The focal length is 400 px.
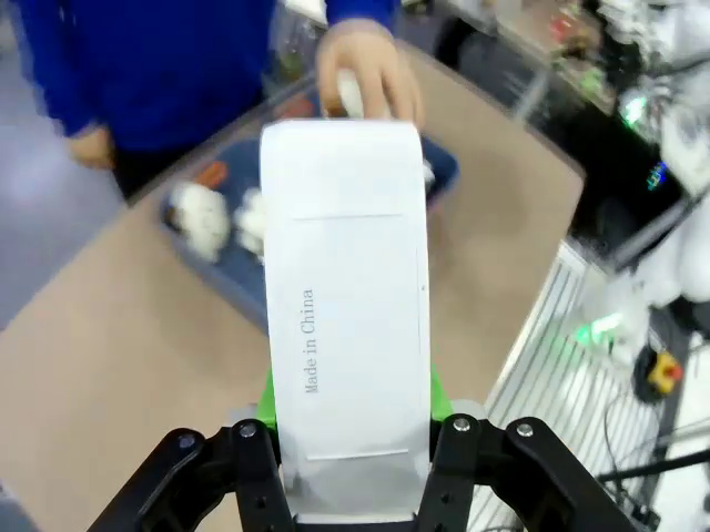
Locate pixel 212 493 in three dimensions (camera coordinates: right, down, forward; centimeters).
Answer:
(-4.1, 6.3, 9.8)

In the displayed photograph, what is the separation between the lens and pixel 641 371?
0.80m

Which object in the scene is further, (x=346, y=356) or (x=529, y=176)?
(x=529, y=176)

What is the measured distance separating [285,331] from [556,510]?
87mm

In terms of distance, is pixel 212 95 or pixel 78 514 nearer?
pixel 78 514

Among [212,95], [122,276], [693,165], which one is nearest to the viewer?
[122,276]

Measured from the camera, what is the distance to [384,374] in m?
0.11

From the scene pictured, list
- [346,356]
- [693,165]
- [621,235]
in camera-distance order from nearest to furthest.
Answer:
[346,356] → [693,165] → [621,235]

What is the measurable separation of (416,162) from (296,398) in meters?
0.08

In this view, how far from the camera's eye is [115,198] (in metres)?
1.51

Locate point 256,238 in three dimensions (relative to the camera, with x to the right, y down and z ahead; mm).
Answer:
(-130, -44, 524)

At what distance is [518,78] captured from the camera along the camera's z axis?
8.917ft

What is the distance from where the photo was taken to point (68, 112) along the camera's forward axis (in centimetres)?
48.1

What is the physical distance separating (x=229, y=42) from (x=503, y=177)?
0.58m

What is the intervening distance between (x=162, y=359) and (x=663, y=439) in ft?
3.64

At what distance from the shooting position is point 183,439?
98 mm

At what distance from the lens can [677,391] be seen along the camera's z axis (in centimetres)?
80.9

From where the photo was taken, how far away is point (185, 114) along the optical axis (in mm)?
624

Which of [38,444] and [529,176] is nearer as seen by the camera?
[38,444]

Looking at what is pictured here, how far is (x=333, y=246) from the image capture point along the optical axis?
0.11 meters

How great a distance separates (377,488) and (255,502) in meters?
0.05

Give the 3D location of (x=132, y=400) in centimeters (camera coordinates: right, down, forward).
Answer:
(-28.2, 16.4, 44.0)

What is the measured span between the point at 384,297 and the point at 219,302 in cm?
45.9
